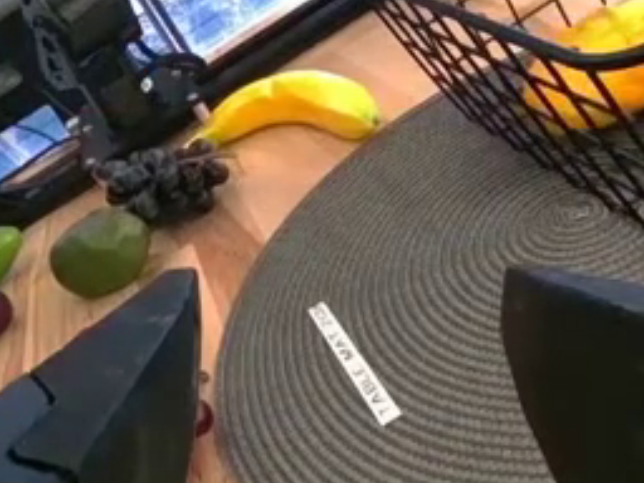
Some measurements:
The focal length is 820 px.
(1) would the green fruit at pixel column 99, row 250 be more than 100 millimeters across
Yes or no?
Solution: No.
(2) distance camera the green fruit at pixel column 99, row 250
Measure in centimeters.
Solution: Depth: 53 centimeters.
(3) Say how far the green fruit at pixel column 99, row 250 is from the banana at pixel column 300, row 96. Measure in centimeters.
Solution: Somewhere around 18 centimeters.
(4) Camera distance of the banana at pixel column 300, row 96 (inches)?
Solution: I'd estimate 23 inches.
